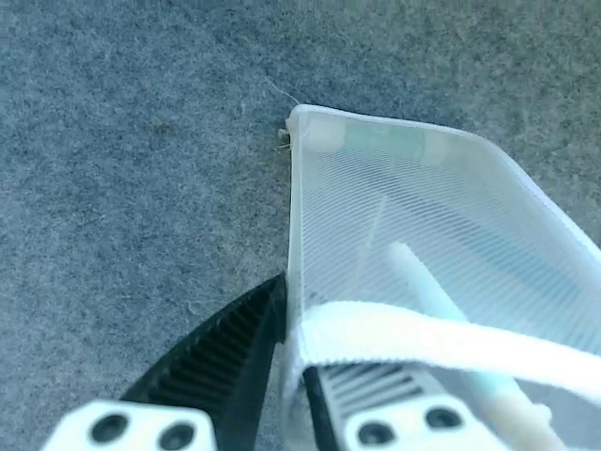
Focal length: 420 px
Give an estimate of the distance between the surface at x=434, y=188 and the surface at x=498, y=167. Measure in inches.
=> 1.7
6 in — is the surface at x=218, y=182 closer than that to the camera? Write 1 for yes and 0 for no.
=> 0
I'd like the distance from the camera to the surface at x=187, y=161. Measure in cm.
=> 26.5
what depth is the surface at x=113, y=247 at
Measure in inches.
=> 10.4
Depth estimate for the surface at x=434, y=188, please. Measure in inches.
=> 9.8
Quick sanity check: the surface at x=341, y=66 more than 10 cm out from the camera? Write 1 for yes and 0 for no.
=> 1
